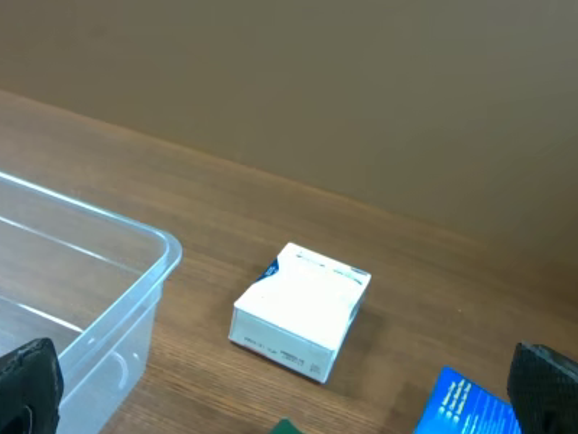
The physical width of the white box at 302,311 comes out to 8.0 cm.
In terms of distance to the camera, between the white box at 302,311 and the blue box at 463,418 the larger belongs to the white box.
